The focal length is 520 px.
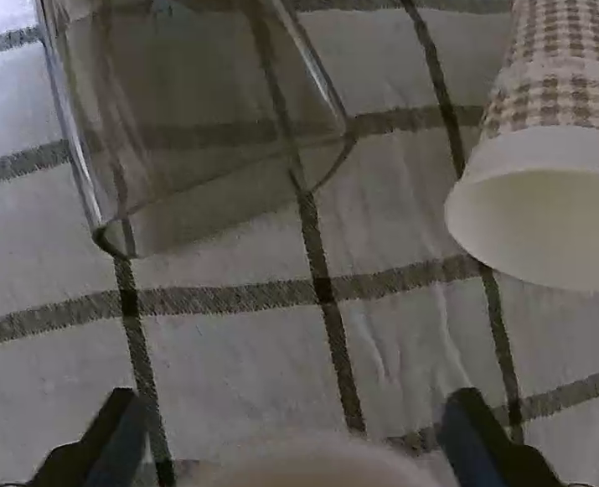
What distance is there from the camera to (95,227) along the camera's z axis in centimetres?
10.4

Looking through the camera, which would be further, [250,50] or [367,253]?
[367,253]

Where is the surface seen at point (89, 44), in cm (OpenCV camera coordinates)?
(-4.9, -4.7, 10.8)

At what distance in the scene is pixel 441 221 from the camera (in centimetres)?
16.9

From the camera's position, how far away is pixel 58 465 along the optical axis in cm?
7.2

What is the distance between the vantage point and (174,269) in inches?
6.11

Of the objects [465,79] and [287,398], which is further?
[465,79]

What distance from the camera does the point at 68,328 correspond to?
5.80 inches

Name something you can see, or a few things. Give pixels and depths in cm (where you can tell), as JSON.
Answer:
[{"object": "houndstooth-patterned paper cup", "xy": [576, 138], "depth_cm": 11.1}, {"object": "smoky square glass tumbler", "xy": [176, 63]}]

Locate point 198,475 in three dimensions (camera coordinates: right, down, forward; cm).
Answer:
(-3.1, 7.1, 14.4)

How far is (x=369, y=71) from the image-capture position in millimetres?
176

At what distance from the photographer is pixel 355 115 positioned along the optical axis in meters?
0.17

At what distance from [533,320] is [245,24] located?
0.442 ft

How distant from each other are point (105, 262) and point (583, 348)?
17.0cm

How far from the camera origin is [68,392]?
0.14 m

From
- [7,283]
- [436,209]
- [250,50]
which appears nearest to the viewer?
[250,50]

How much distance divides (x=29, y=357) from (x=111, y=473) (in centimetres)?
8.3

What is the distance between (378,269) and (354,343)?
0.081ft
